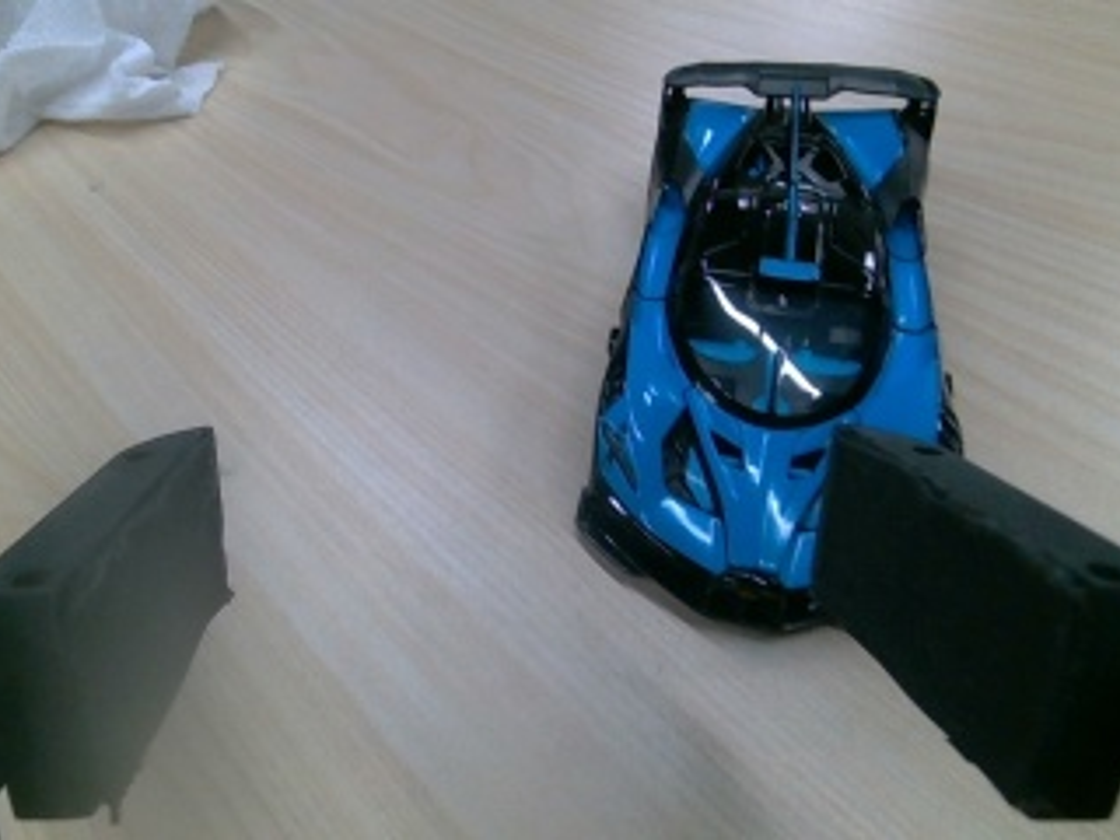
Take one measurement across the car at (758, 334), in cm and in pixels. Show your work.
True size ≈ 6.3 cm
Edge pixels: (625, 310), (938, 367)
Apparent size = sqrt((938 - 625)^2 + (367 - 310)^2) = 318 px
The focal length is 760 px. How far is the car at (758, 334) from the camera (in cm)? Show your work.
Distance from the camera = focal length * true size / apparent size = 760 * 6.3 / 318 = 15.1 cm
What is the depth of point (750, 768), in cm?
13.1
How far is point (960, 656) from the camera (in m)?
0.071
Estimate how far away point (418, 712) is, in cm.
14.3
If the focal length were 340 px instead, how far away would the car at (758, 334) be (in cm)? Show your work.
Distance from the camera = focal length * true size / apparent size = 340 * 6.3 / 318 = 6.7 cm
